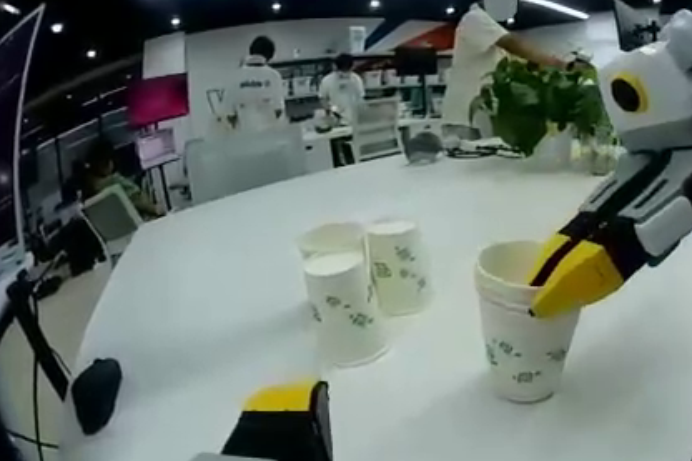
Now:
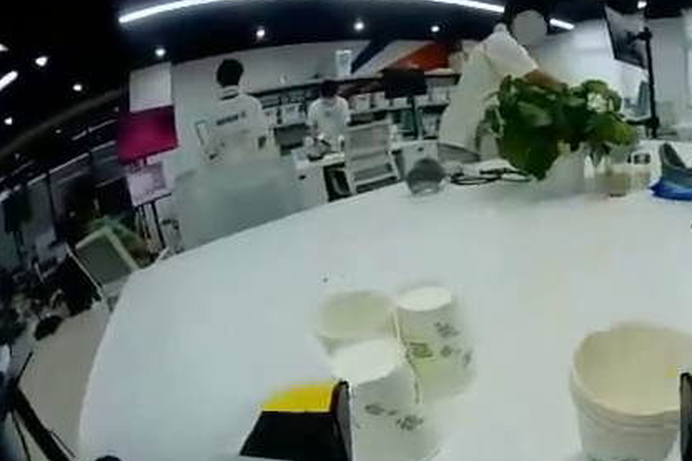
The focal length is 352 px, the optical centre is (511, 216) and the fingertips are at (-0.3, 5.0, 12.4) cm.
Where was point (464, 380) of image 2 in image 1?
[418, 304]
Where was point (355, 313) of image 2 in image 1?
[331, 234]
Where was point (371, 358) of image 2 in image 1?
[337, 261]
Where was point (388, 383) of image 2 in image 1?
[346, 278]
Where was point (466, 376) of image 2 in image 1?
[420, 301]
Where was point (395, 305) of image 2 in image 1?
[366, 231]
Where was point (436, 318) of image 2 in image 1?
[397, 242]
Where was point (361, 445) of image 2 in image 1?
[320, 339]
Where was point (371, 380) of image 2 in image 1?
[333, 273]
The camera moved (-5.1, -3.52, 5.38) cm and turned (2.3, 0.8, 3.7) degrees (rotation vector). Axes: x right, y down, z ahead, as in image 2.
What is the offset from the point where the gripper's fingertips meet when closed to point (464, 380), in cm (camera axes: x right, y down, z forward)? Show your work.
Same point in image 1: (418, 304)
Lens distortion: too large to triangulate
Depth by eye ≈ 27.7 cm
Right of the camera ≈ -4.0 cm
Down from the camera ≈ 14.0 cm
Offset = (right, down, depth) − fingertips = (-4.0, 14.0, 27.7) − (-0.3, 5.0, 12.4) = (-3.7, 9.0, 15.3) cm
Between the fingers? no
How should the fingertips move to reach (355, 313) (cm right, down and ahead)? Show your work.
Same point in image 1: (331, 234)
Lens distortion: too large to triangulate
Depth by eye ≈ 25.7 cm
Right of the camera ≈ -12.7 cm
Down from the camera ≈ 7.9 cm
Offset = (right, down, depth) − fingertips = (-12.7, 7.9, 25.7) − (-0.3, 5.0, 12.4) = (-12.4, 2.9, 13.3) cm
Between the fingers? no
